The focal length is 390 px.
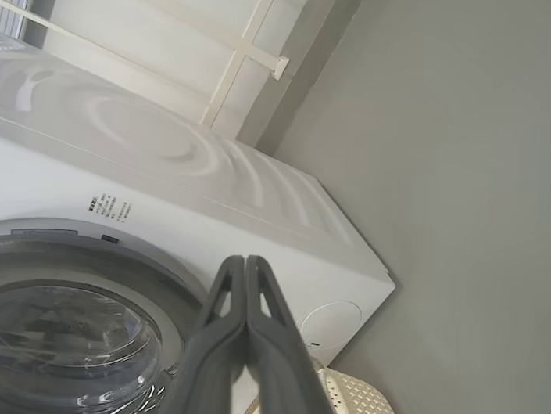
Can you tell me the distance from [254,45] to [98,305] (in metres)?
1.080

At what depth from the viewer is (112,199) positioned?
0.457m

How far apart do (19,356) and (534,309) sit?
0.731 m

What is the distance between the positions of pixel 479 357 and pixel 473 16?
632mm

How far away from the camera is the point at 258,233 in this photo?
546 mm

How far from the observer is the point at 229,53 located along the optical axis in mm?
1333

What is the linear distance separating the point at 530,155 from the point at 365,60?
638mm

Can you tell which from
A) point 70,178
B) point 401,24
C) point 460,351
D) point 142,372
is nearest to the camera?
point 70,178

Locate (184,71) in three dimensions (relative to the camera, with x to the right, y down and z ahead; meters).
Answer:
(-0.318, -0.463, 1.330)

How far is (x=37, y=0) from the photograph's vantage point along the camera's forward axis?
1151mm

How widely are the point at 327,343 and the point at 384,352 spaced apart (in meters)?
0.093

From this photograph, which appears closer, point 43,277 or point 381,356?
point 43,277

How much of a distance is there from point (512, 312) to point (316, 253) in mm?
263

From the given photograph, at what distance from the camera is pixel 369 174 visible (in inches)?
35.26

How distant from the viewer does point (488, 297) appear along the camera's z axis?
54.2 cm

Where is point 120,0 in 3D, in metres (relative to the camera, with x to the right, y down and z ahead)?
(-0.488, -0.648, 1.203)

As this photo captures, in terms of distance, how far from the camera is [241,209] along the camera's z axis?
0.588m

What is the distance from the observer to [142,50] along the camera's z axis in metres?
1.273

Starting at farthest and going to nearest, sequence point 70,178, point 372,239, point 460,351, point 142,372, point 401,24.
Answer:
point 401,24, point 372,239, point 142,372, point 460,351, point 70,178

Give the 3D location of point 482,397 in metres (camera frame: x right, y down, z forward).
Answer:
(0.260, 0.241, 0.491)

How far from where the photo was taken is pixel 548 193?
1.739ft

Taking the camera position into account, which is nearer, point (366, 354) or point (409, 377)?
point (409, 377)

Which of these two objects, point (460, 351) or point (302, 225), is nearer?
point (460, 351)
